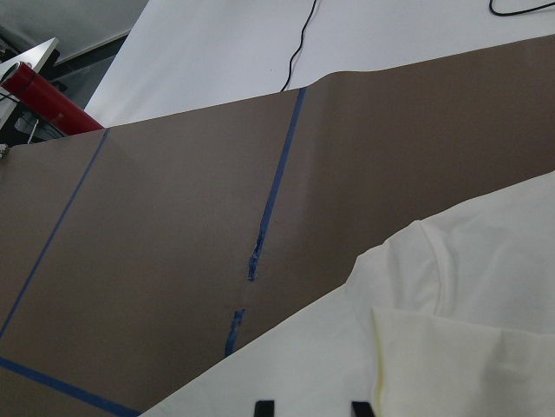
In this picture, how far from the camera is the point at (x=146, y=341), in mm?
421 millimeters.
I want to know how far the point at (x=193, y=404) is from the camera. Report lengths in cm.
35.7 centimeters.
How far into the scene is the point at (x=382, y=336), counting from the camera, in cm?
30.5 centimeters.
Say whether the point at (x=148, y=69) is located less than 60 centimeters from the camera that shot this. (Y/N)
N.
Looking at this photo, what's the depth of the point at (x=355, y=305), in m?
0.328 meters.
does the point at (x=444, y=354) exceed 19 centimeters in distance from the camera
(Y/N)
Y.
